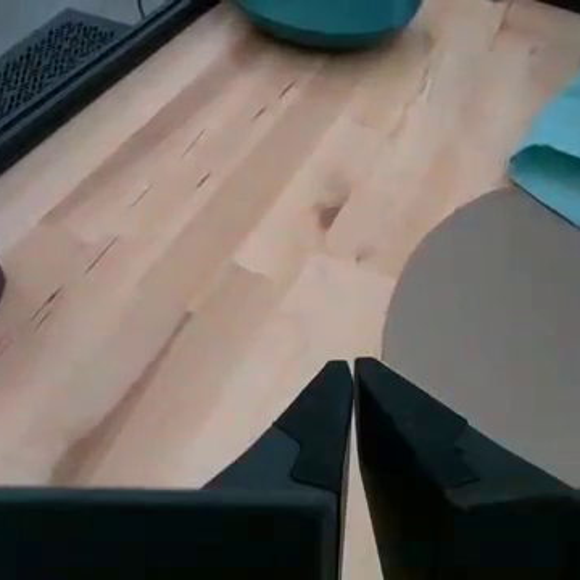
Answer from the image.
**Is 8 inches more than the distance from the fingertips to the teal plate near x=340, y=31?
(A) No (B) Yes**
(A)

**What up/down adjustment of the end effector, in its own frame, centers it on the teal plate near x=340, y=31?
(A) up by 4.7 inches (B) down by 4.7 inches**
(A)

